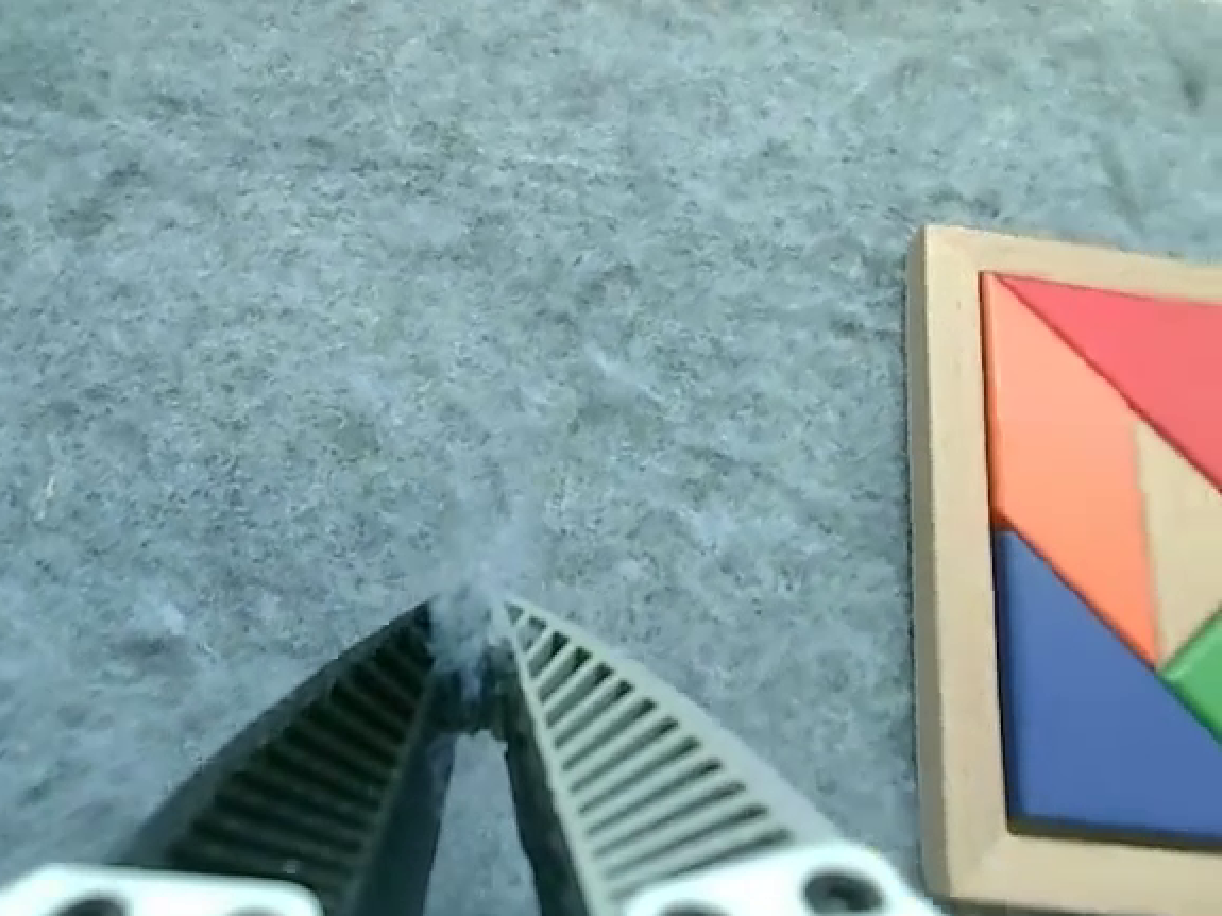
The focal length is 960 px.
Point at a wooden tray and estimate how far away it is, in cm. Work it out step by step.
Position in the image: (951, 583)
Edge pixels: (1063, 243), (1063, 910)
Size in the image = 910 − 243 = 667 px
True size ≈ 11.7 cm
Depth = focal length × true size / size in the image = 960 × 11.7 / 667 = 16.8 cm
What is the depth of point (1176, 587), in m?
0.159
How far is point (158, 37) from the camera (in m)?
0.192
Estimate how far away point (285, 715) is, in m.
0.101
